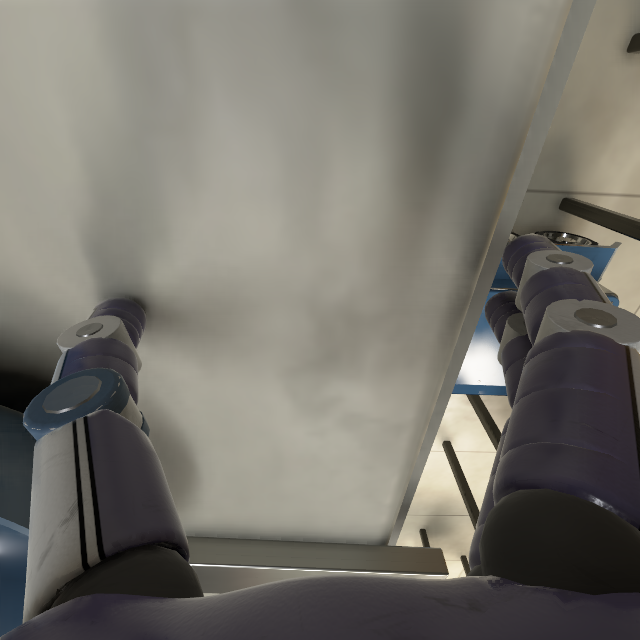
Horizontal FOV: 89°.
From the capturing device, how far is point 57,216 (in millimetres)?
111

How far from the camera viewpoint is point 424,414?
170mm

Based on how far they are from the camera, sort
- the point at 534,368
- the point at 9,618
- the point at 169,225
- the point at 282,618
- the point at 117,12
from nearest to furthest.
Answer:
the point at 282,618
the point at 534,368
the point at 117,12
the point at 169,225
the point at 9,618

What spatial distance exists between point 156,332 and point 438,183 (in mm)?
123

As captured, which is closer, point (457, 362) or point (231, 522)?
point (457, 362)

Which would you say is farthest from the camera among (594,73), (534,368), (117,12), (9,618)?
(594,73)

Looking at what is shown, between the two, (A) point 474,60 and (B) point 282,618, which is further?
(A) point 474,60

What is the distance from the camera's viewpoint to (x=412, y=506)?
1844 millimetres

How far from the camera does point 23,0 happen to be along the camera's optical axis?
82 mm

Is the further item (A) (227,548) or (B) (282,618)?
(A) (227,548)

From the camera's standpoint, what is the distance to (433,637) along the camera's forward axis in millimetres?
27

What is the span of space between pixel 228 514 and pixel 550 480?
0.23m

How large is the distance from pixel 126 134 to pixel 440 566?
0.31 metres

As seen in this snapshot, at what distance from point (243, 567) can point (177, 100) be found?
266 millimetres

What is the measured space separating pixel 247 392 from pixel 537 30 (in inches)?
6.41

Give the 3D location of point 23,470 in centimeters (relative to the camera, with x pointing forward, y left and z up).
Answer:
(11.6, 10.6, -5.4)

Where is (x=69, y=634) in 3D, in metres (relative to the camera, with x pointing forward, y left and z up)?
(0.032, 0.025, -0.031)

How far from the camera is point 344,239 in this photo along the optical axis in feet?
0.38

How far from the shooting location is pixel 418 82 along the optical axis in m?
0.09

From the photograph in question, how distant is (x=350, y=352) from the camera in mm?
144

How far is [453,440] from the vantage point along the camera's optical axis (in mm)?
1530

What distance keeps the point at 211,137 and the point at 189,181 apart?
0.62 inches

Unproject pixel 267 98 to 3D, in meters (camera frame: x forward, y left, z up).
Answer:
(0.094, 0.015, 0.064)
